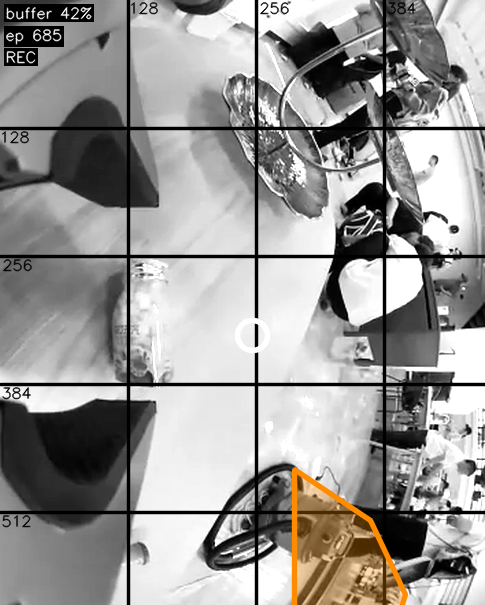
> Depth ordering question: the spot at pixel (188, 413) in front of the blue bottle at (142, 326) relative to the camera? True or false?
false
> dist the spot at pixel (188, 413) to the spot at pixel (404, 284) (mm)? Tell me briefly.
Roughly 1194mm in a straight line.
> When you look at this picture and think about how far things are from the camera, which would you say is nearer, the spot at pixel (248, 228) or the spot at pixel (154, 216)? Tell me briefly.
That's the spot at pixel (154, 216).
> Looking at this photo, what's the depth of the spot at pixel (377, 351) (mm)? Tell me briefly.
Depth: 1522mm.
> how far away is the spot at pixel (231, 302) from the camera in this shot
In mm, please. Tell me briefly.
It's 212mm away.
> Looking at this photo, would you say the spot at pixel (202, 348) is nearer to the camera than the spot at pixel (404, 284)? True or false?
true
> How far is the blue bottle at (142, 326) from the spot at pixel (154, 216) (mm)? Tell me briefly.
I'd say 95mm.
